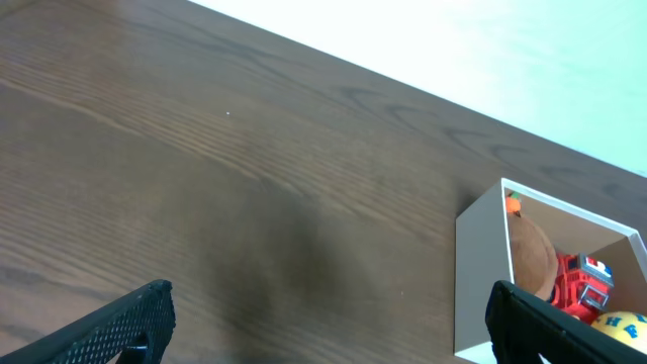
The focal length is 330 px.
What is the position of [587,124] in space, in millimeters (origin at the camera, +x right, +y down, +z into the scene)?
(497, -110, 616)

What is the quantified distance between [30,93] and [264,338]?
16.84 inches

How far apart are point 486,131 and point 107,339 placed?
0.67 meters

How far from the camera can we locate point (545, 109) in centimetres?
61.7

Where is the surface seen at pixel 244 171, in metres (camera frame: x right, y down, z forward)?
(-0.106, -0.015, 0.429)

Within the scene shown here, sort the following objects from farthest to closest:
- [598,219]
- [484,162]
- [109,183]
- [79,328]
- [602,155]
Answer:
[602,155]
[484,162]
[598,219]
[109,183]
[79,328]

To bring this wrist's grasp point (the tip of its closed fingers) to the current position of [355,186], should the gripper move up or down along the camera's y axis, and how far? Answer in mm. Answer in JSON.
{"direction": "up", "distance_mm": 28}

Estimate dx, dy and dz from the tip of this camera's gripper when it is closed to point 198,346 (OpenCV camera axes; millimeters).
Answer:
(-116, 117, 205)

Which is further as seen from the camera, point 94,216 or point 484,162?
point 484,162

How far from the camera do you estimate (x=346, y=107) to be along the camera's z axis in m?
0.56

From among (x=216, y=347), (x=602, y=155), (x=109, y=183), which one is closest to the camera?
(x=216, y=347)

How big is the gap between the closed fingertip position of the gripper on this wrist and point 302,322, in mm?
265

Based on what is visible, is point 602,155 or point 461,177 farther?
point 602,155

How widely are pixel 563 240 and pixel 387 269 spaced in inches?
9.78

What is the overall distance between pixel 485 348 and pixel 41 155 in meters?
0.52

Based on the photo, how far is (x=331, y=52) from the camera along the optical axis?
644 millimetres

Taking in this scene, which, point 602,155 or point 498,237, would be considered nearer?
point 498,237

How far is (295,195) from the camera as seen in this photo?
0.43m

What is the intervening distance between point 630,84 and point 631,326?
0.44 metres

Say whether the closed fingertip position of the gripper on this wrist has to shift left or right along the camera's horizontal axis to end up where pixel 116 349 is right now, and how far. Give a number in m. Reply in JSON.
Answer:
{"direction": "left", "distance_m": 0.046}

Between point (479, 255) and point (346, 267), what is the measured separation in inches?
6.05

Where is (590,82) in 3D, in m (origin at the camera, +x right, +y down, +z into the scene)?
(0.457, -0.173, 0.560)

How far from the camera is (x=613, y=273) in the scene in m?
0.39

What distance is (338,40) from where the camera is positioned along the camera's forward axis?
0.62 m

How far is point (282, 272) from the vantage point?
0.36m

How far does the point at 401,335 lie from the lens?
0.35 m

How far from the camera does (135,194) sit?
0.37m
